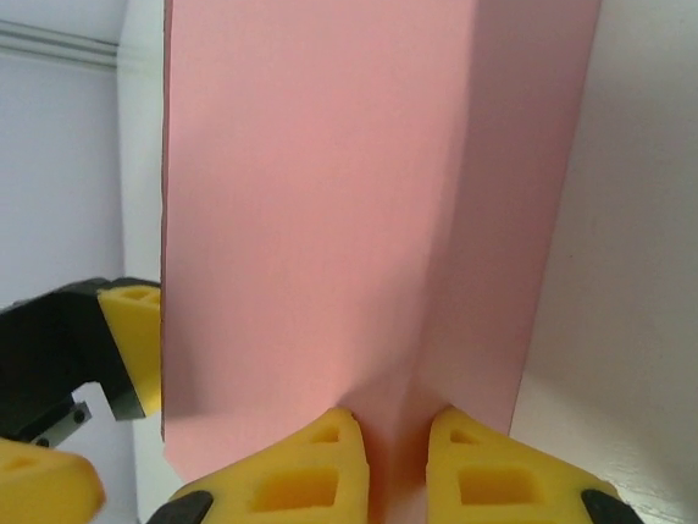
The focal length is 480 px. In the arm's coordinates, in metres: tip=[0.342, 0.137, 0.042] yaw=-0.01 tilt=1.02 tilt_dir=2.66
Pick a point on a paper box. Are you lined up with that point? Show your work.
Paper box: at (355, 207)
Going straight down, the gripper lands at: (498, 405)
Gap right in the picture ≈ 0.003 m
Gap up in the picture ≈ 0.044 m
Picture right, in the arm's axes = (cos(yaw), sin(yaw)) = (cos(-0.01), sin(-0.01)) = (1.000, -0.010)
Picture up, in the arm's axes = (-sin(yaw), cos(yaw)) = (0.010, 1.000)
Move = gap right · picture right + gap up · picture up = 0.003 · (1.000, -0.010) + 0.044 · (0.010, 1.000) = (0.003, 0.044) m
Target = tip + move = (0.342, 0.137) + (0.003, 0.044) = (0.345, 0.181) m
Distance to move = √(0.003² + 0.044²) = 0.044 m
Lined up (within 0.02 m)? 0.044 ≥ 0.02, so no
